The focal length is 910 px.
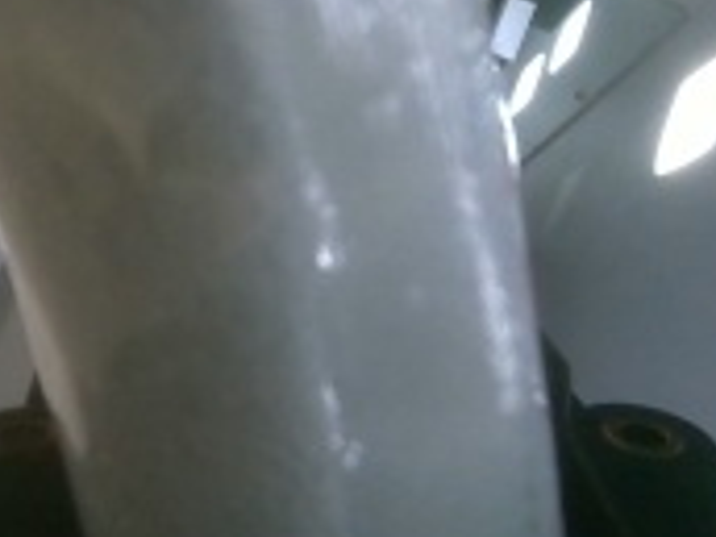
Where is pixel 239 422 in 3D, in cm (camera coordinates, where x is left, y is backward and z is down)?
(0.8, -6.0, 1.0)

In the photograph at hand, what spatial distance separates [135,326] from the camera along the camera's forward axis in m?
0.059

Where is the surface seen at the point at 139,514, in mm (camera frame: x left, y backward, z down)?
(15, -62, 17)

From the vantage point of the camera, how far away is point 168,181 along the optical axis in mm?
56

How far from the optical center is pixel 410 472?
0.210ft

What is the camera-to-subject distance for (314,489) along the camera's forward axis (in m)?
0.061

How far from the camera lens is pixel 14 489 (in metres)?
0.071

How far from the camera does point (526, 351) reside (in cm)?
6.7

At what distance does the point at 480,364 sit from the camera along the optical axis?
0.066 meters

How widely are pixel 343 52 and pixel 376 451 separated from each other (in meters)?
0.027

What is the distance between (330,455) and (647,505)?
2.7 cm

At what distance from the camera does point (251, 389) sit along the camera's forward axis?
0.196ft

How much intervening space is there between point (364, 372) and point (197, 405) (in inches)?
0.45

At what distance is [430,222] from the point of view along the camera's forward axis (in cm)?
6.3

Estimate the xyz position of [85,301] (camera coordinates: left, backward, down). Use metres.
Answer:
(0.019, -0.060, 0.002)

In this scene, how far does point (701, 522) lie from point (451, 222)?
30 millimetres
